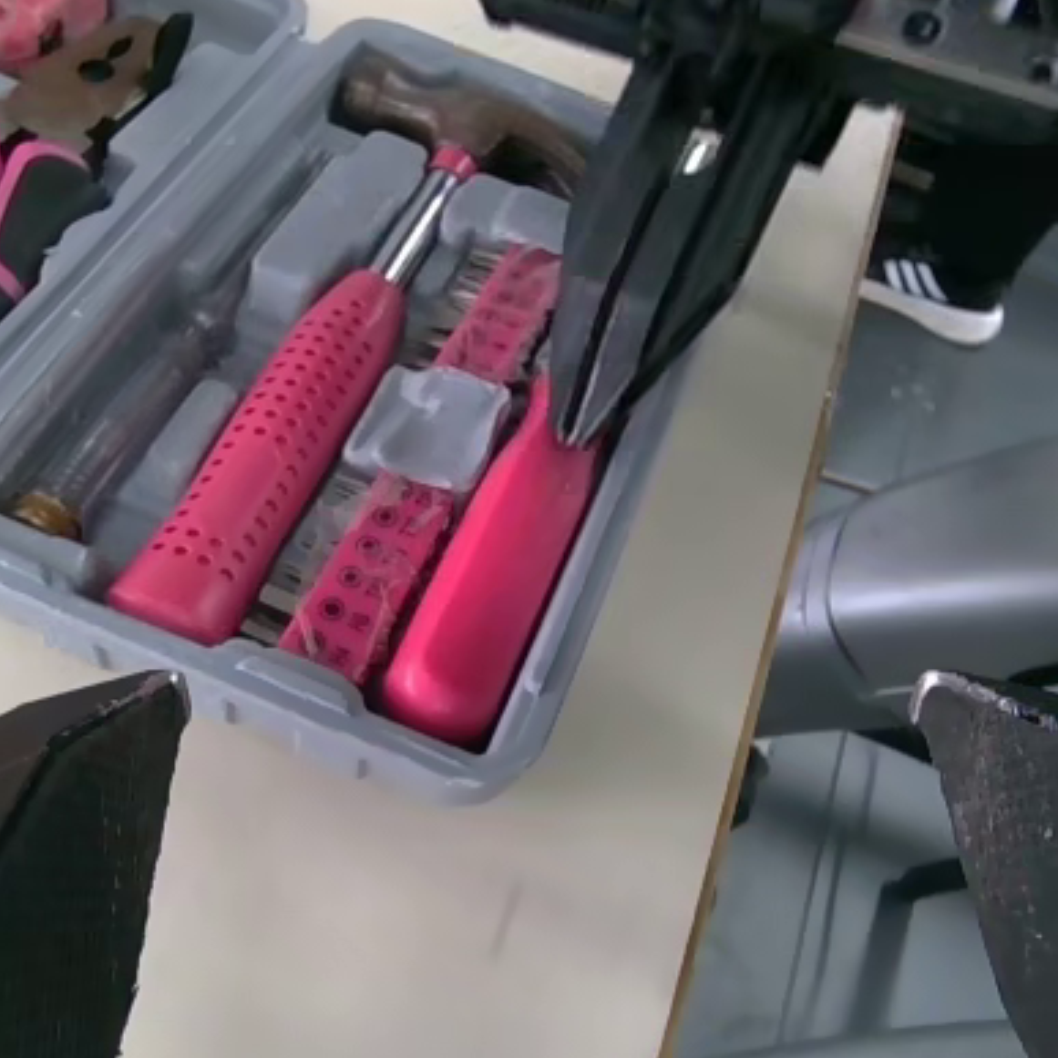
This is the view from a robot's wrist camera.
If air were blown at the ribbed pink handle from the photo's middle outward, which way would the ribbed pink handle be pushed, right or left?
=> left
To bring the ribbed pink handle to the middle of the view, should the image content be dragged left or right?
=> right
